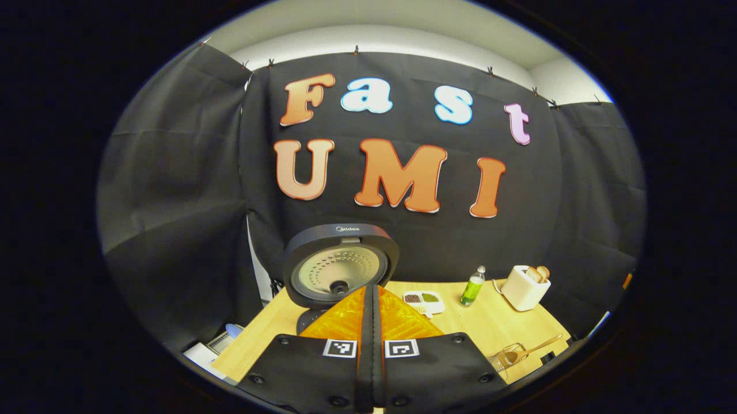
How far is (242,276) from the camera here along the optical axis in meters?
0.854

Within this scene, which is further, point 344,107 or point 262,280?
point 262,280

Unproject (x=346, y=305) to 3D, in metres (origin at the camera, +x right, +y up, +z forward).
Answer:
(-0.016, -0.080, 0.117)

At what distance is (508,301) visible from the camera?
53.1 cm

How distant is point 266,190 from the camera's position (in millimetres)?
919

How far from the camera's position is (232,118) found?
686 millimetres

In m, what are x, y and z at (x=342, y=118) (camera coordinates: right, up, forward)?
(-0.119, 0.465, 0.728)

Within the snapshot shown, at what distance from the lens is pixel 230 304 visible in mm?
709

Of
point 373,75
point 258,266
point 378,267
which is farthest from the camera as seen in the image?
point 258,266

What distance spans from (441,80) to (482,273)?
0.974 meters

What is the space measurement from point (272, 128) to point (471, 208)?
3.532 ft

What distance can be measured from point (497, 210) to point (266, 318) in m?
1.055

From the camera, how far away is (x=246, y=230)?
2.981 feet

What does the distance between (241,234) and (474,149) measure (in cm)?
128.4

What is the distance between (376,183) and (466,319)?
0.717 m

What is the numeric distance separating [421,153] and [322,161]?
436 millimetres

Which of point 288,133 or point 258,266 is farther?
point 258,266

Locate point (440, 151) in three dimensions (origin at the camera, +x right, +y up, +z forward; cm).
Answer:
(29.5, 27.1, 68.7)

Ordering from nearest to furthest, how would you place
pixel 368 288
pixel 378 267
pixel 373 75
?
pixel 368 288
pixel 378 267
pixel 373 75

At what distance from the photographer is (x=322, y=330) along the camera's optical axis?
8.5 centimetres

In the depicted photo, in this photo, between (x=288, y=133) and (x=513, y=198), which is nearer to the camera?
(x=513, y=198)

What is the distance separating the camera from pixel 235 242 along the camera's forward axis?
0.806 meters

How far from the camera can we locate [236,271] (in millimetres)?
805
